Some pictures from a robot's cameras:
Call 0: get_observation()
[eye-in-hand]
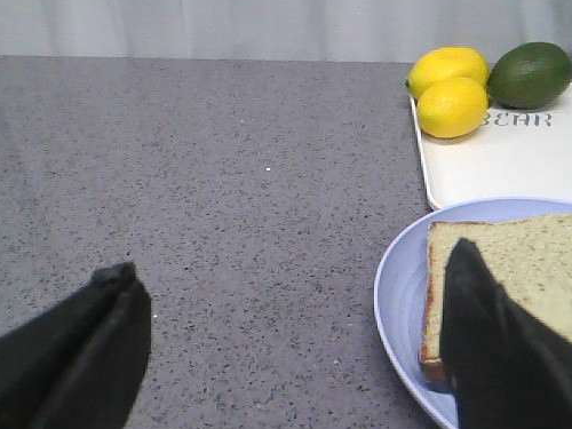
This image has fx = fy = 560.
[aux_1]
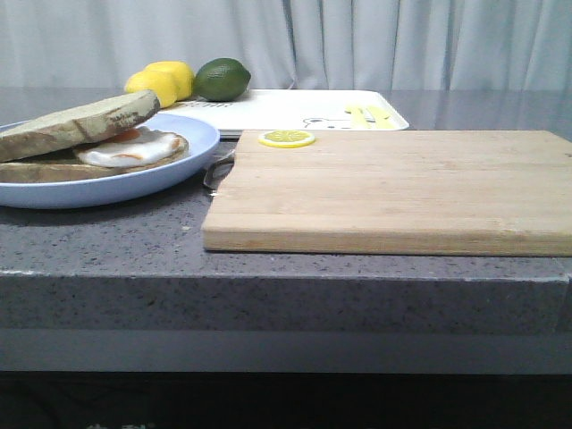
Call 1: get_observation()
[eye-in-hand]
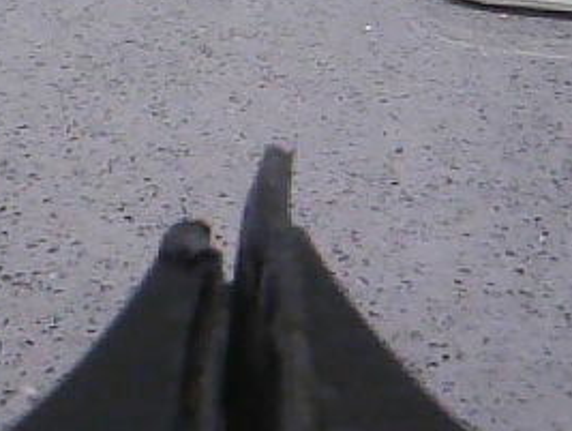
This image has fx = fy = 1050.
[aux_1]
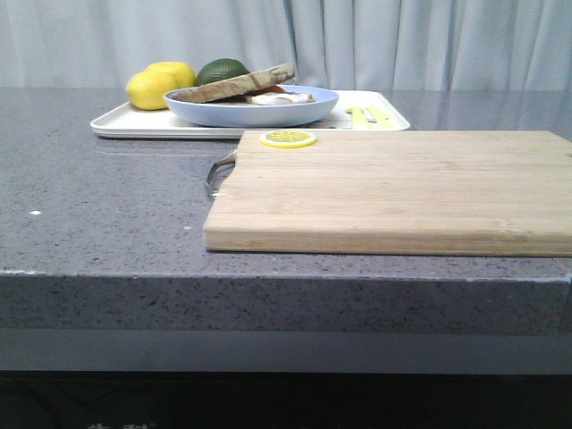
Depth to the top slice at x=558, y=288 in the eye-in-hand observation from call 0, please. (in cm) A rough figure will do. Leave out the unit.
31
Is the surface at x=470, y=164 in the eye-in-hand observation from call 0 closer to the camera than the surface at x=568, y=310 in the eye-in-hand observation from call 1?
no
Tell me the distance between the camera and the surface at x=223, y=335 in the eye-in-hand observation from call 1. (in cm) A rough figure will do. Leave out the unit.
11
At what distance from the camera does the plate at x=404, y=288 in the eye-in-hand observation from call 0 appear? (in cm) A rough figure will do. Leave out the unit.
36
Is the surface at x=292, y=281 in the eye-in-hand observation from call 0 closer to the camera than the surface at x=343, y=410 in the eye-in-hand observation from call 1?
no
